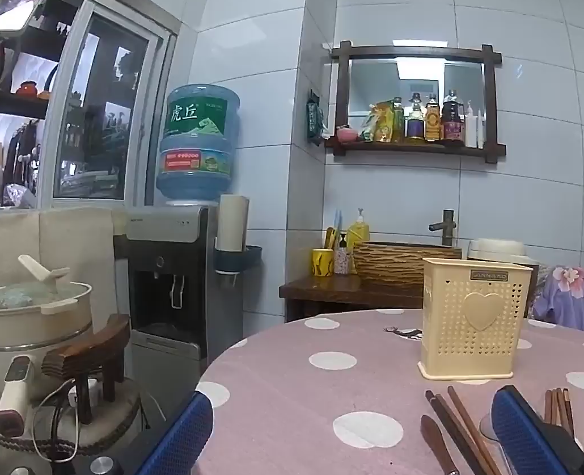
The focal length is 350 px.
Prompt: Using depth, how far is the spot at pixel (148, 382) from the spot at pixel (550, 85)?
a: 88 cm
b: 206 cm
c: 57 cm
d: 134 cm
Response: b: 206 cm

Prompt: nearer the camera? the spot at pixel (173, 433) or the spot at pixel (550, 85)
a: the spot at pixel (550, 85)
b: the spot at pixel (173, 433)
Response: b: the spot at pixel (173, 433)

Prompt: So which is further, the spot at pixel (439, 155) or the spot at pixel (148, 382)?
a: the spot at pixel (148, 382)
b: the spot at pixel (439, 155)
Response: b: the spot at pixel (439, 155)

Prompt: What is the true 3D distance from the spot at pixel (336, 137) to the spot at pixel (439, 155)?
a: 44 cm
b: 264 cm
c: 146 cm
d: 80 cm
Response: a: 44 cm

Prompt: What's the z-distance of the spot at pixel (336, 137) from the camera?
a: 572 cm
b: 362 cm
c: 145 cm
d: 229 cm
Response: c: 145 cm

